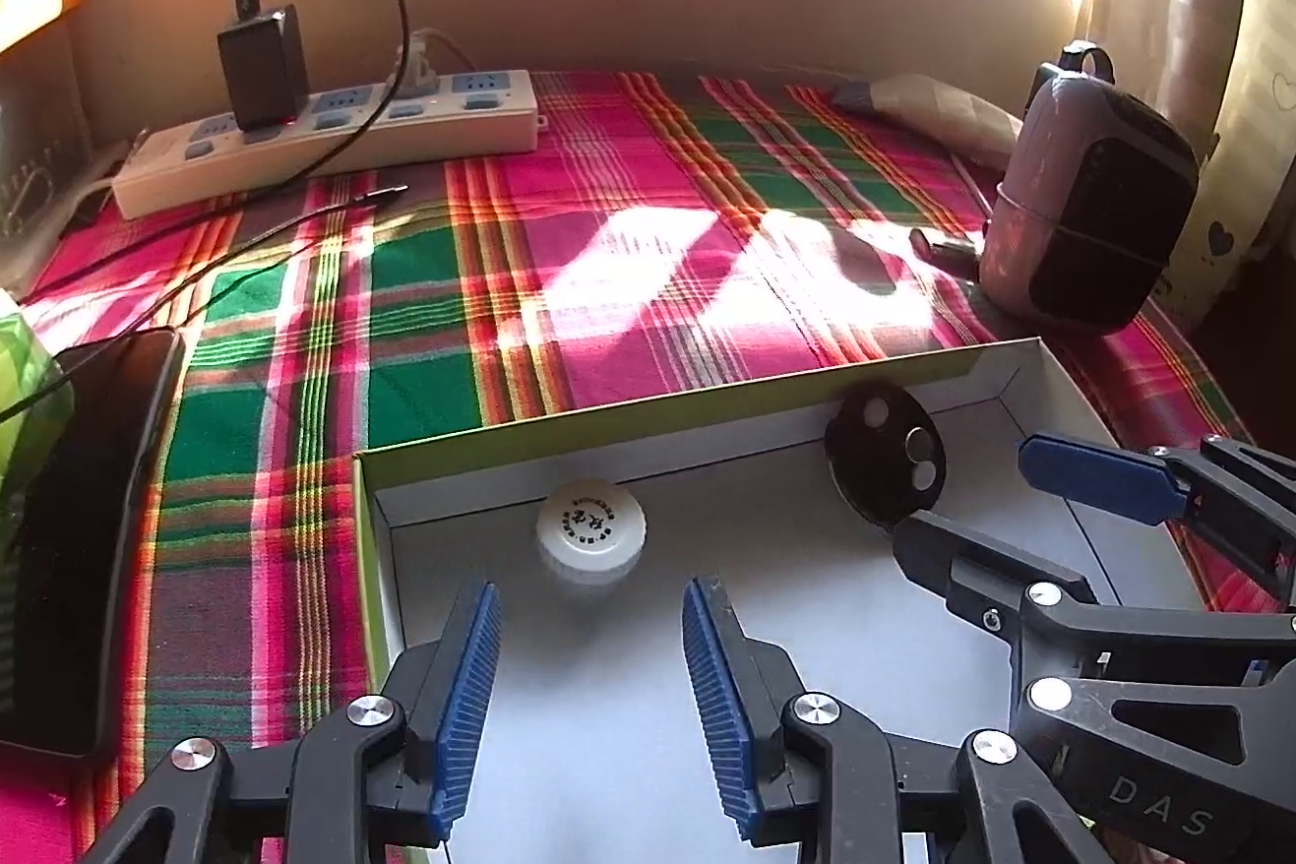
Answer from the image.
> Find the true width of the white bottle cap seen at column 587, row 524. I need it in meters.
approx. 0.03 m
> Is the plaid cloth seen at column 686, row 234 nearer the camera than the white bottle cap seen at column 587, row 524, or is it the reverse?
the white bottle cap
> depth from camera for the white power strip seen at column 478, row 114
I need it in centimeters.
approx. 28 cm
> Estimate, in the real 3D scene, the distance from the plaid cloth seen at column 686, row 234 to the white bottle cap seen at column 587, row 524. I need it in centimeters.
approx. 16 cm
